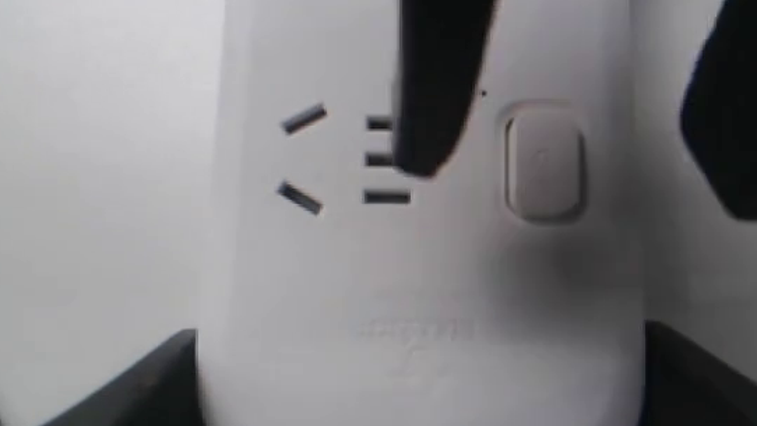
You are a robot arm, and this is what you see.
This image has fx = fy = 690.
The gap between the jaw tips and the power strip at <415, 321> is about 2cm.
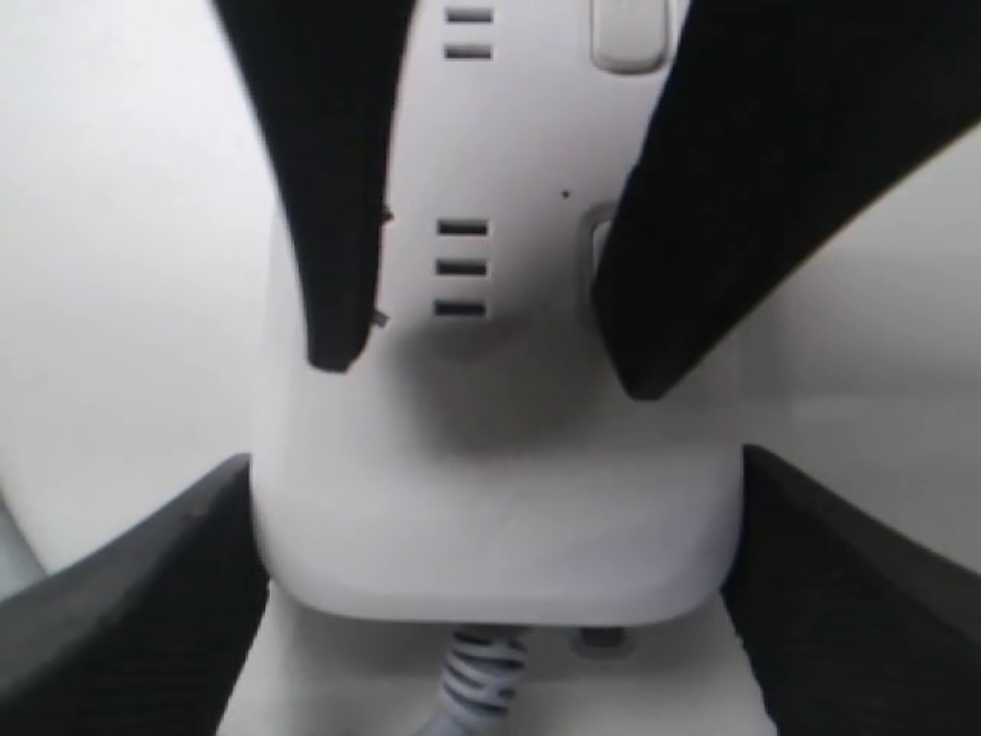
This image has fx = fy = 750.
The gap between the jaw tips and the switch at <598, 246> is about 5cm.
